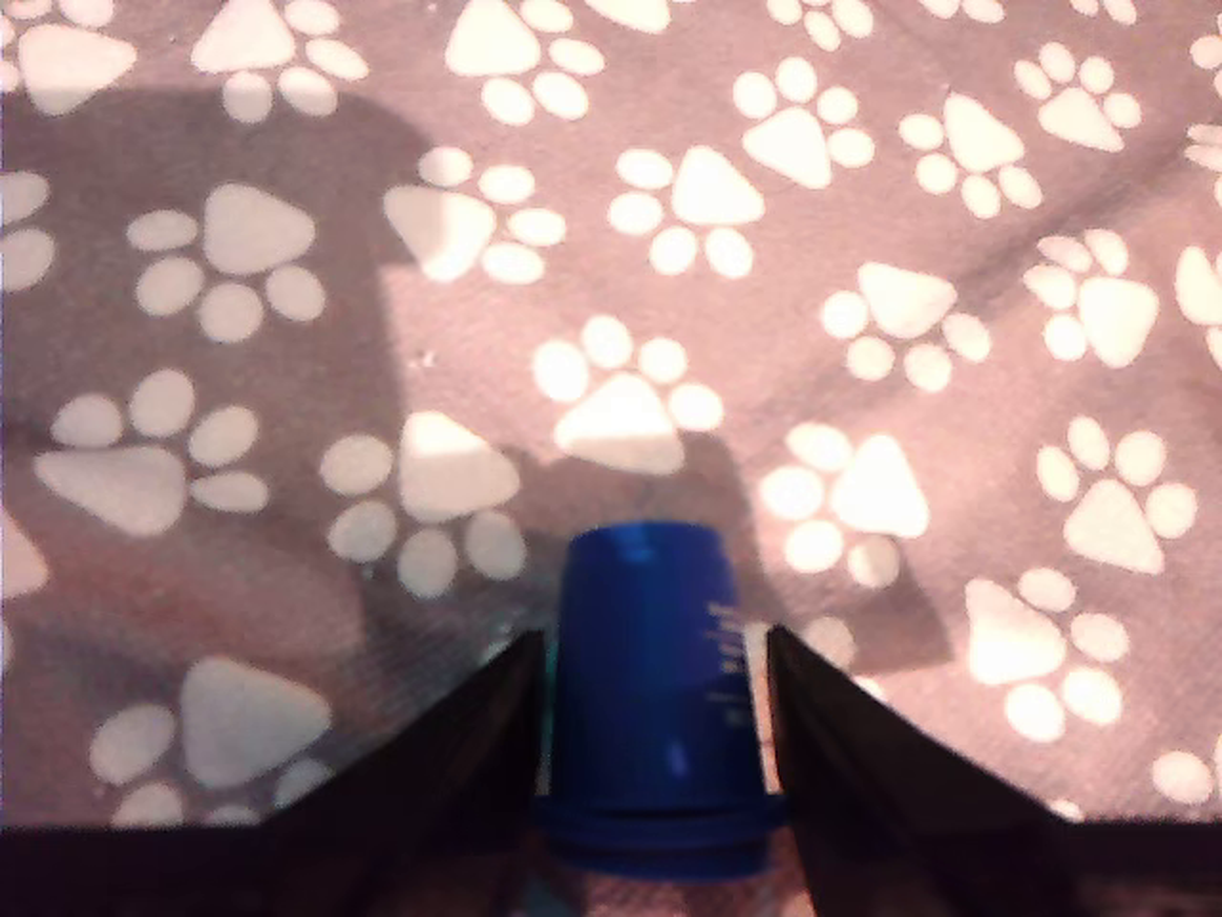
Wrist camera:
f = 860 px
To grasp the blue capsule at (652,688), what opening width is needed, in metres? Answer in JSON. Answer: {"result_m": 0.027}
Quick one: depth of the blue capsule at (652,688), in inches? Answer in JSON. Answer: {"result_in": 4.2}
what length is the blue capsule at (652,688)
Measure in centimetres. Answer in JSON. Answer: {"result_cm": 4.4}
